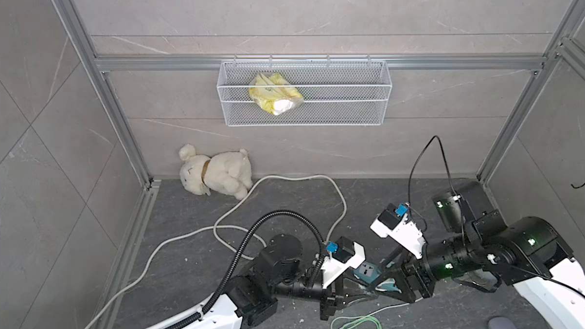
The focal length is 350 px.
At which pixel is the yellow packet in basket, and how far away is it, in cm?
(271, 90), 87.1 cm
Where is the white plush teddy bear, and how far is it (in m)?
(228, 172), 1.112 m
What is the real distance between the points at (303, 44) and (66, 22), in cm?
56.8
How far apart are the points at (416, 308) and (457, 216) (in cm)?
49.8
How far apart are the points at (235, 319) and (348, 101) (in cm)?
61.3
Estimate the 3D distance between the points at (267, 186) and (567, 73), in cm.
89.3
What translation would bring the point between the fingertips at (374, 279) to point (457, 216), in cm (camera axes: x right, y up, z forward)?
9.2, 11.5, -12.3
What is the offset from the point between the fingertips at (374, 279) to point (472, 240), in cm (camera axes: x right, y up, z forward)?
10.3, 8.3, -14.7
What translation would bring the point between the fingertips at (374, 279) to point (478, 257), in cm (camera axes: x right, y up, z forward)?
10.6, 6.0, -15.6
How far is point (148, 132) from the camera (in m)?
1.131
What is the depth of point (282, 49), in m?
0.928
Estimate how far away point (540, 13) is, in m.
0.864
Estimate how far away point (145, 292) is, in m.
0.970
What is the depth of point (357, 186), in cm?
121.4
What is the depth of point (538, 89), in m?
0.979
